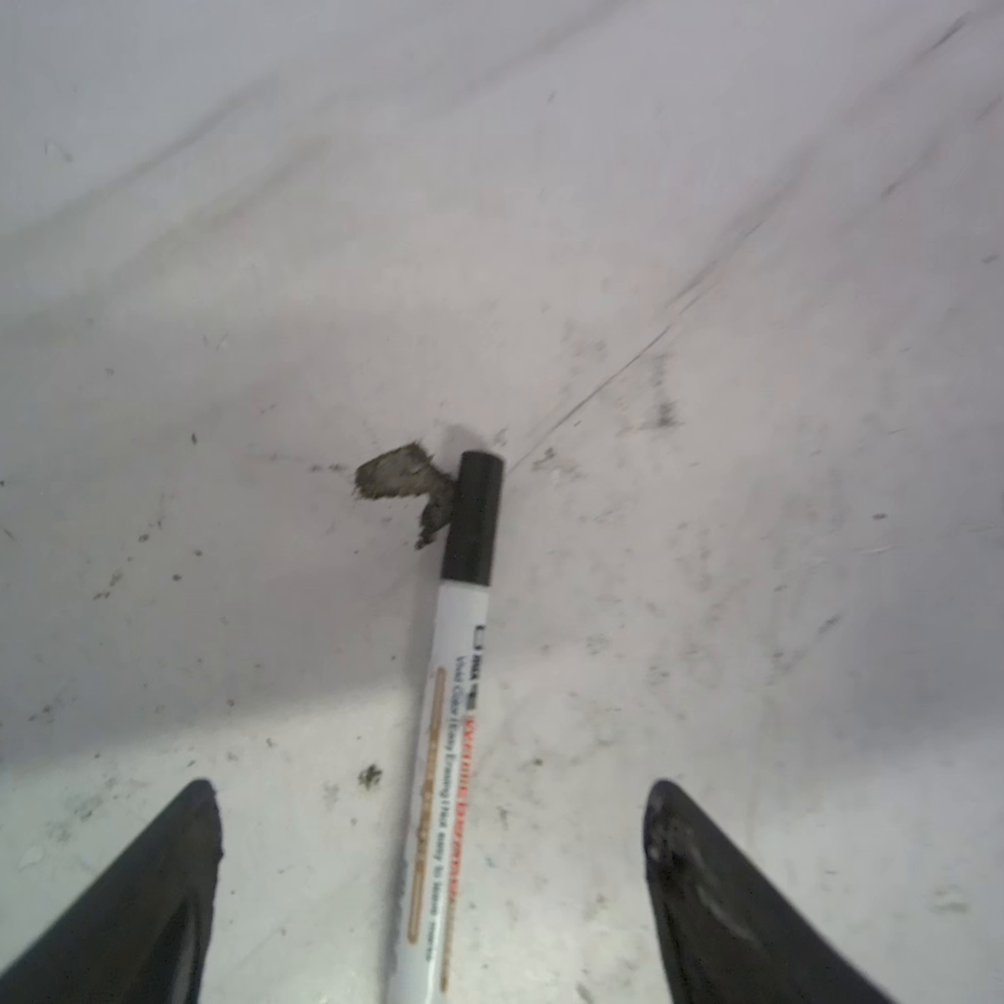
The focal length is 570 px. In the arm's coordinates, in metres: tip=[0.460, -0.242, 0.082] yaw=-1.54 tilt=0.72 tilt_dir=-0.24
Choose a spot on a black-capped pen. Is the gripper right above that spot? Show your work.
Black-capped pen: pixel (446, 738)
Going straight down, the gripper lands at: (382, 750)
Gap right in the picture ≈ 0.017 m
Gap up in the picture ≈ 0.001 m
Picture right, in the arm's axes = (cos(yaw), sin(yaw)) = (cos(-1.54), sin(-1.54)) = (0.031, -1.000)
Picture up, in the arm's axes = (-sin(yaw), cos(yaw)) = (1.000, 0.031)
Move = gap right * picture right + gap up * picture up = 0.017 * (0.031, -1.000) + 0.001 * (1.000, 0.031) = (0.002, -0.017) m
Target = tip + move = (0.460, -0.242) + (0.002, -0.017) = (0.462, -0.259) m
Length of the move = sqrt(0.002^2 + (-0.017)^2) = 0.017 m
Lined up (within 0.02 m)? 0.017 < 0.02, so yes
